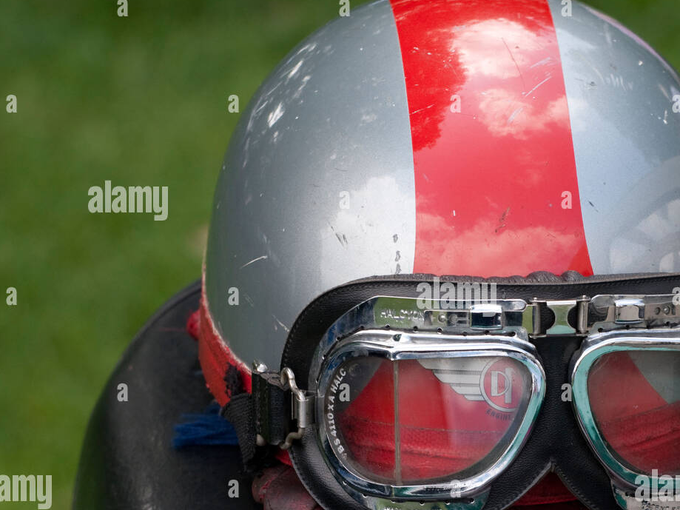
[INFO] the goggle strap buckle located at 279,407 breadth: 0.9 inches
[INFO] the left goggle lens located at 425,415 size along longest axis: 2.8 inches
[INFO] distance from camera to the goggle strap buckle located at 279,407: 24.8 inches
